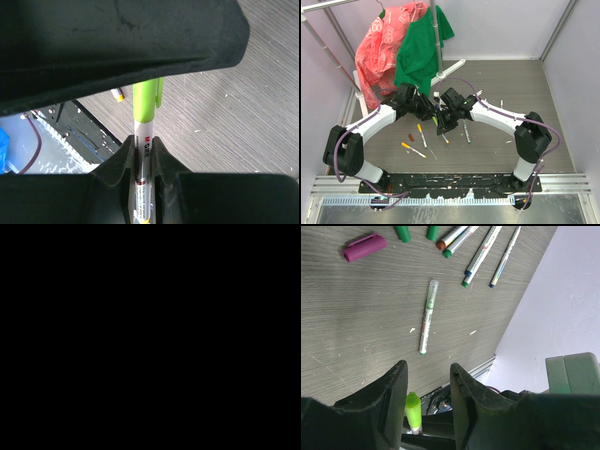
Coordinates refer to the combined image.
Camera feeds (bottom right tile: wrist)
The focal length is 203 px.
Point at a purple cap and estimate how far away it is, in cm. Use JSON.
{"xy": [365, 247], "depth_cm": 18.2}
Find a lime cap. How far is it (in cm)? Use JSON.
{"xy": [412, 406], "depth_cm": 14.1}
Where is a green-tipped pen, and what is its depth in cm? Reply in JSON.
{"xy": [427, 314], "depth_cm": 31.0}
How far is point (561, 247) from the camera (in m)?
0.602
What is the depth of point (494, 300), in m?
0.509
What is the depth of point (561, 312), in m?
0.635
